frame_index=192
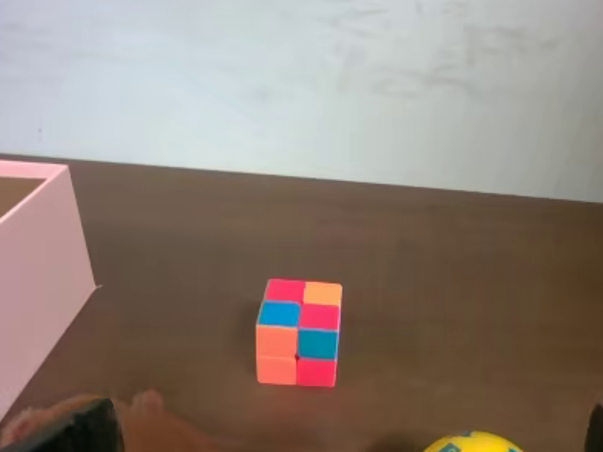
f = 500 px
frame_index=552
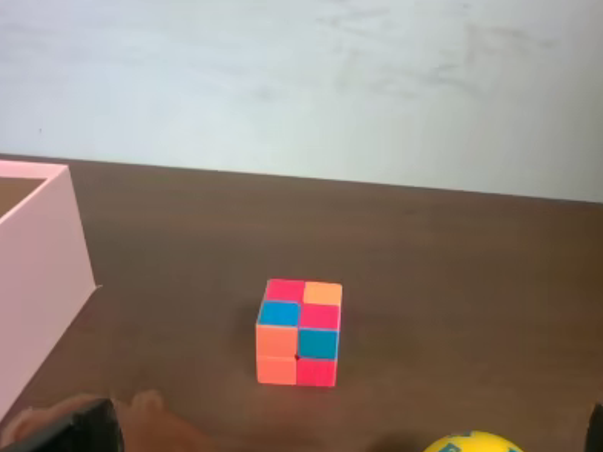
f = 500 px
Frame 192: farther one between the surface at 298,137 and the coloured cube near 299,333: The surface at 298,137.
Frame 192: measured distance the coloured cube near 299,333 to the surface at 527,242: 0.320 meters.
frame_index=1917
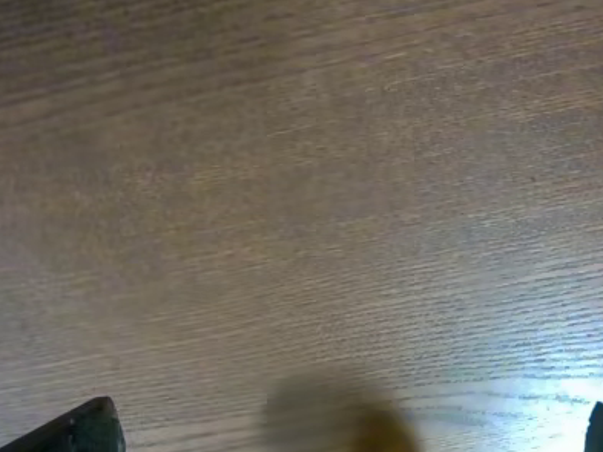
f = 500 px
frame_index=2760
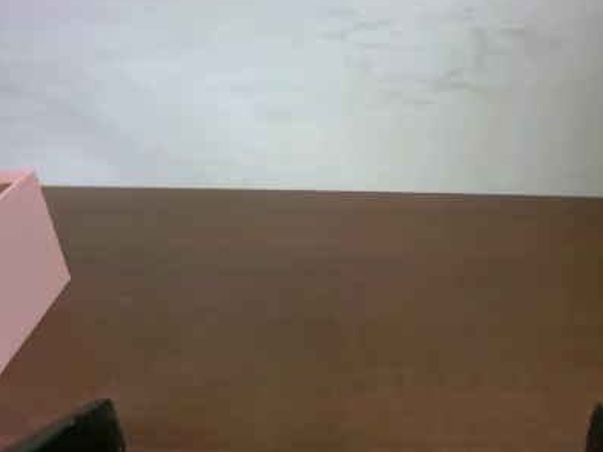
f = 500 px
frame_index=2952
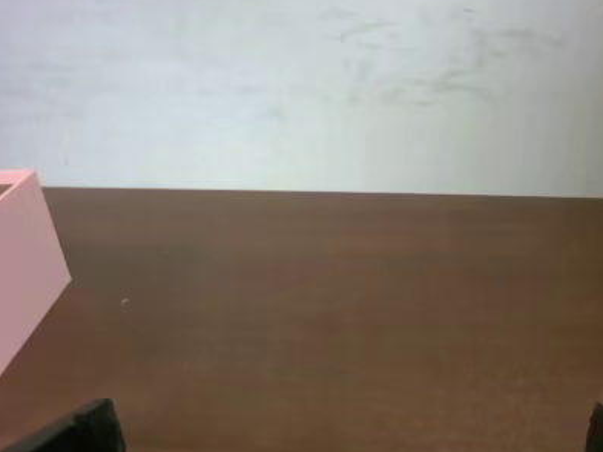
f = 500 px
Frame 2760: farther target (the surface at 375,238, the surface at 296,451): The surface at 375,238.
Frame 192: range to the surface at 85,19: 0.571 meters.
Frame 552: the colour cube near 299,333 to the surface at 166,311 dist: 0.132 meters.
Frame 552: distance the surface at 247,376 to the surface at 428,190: 0.372 meters.
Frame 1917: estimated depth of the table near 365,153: 0.210 meters.
